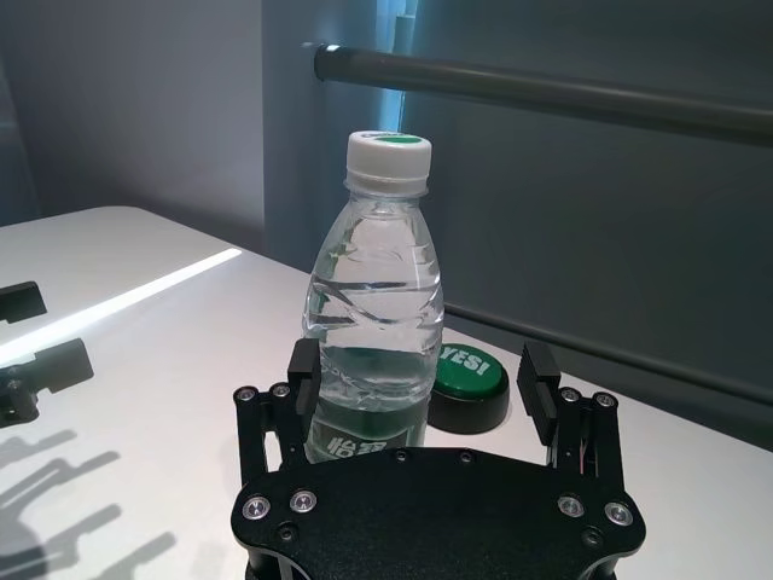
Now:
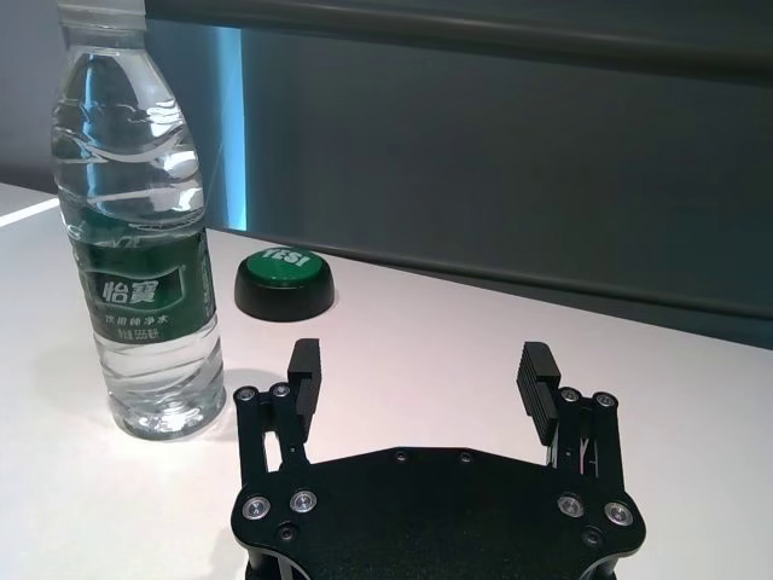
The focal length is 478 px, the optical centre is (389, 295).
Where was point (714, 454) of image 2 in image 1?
out of view
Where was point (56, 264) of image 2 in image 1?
[236, 326]
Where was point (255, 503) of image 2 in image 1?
on the gripper
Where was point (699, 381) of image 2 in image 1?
out of view
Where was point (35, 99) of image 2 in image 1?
[230, 154]
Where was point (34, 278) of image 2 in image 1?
[218, 341]
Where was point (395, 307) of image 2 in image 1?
hidden
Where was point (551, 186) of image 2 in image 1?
[730, 273]
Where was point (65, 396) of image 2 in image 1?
hidden
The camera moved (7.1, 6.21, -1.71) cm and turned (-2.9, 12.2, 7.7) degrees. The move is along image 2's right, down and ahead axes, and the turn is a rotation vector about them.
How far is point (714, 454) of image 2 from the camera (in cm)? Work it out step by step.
In image 1: out of view, so can't triangulate
Depth ≈ 30.1 cm
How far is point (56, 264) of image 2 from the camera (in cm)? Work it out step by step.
In image 1: (236, 326)
Lens distortion: small
Without the rotation = (236, 326) rotated by (2.9, -12.2, -7.7) degrees = (119, 333)
Disparity in y = 333 − 264 = 69 px
Pixels from centre = 333 − 295 = 38 px
Depth = (focal length × move down − pixels from centre × move ahead) ÷ disparity = (478 × 6.21 − 38 × (-1.71)) ÷ 69 = (2968.38 − (-64.98)) ÷ 69 = 3033.36 ÷ 69 = 44.0 cm
